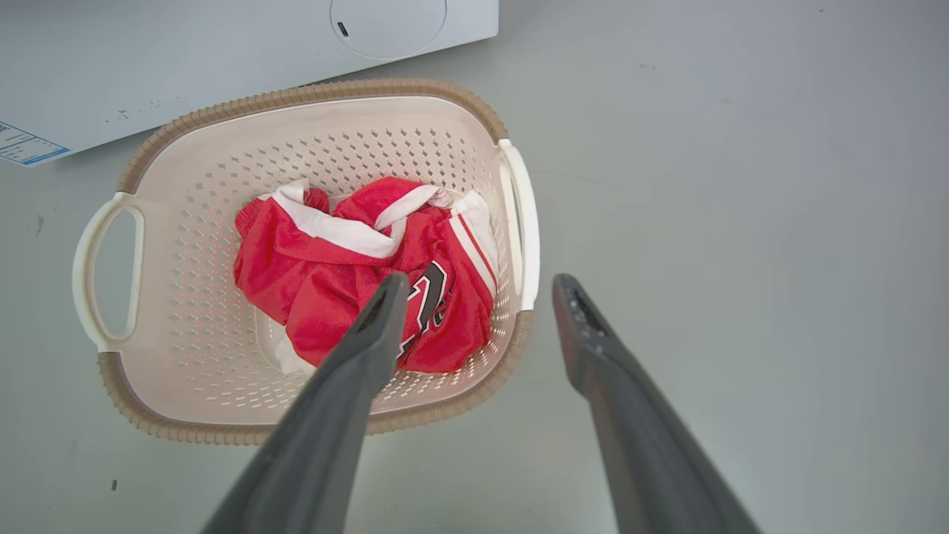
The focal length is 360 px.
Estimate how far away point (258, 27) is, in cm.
34.1
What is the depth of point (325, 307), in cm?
30.6
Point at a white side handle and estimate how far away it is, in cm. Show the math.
Pixel: (120, 205)
Endpoints: (102, 351), (112, 198)
Span in pixels = sqrt((112 - 102)^2 + (351 - 198)^2) = 153 px
Physical span: about 11.0 cm
Depth = focal length * physical span / span in pixels = 360 * 11.0 / 153 = 25.9 cm
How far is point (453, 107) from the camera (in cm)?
27.5
